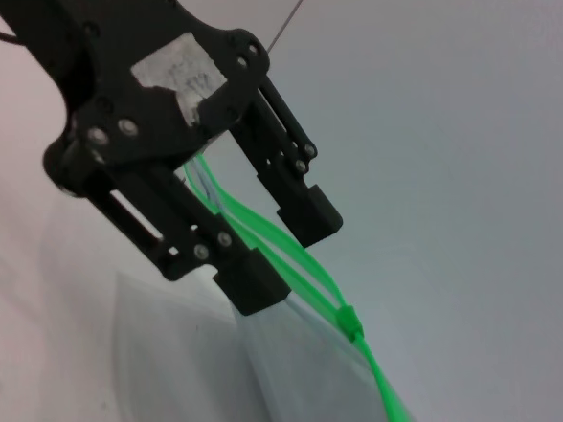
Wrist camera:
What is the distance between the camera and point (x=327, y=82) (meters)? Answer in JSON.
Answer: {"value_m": 0.546}
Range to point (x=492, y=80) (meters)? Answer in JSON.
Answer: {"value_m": 0.444}
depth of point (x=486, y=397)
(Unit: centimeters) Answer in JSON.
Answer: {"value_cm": 42.6}
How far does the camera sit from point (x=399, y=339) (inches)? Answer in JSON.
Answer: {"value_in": 18.8}
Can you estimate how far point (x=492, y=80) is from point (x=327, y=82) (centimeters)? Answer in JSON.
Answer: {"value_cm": 15.7}
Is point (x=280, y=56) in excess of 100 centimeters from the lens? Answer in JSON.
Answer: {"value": false}
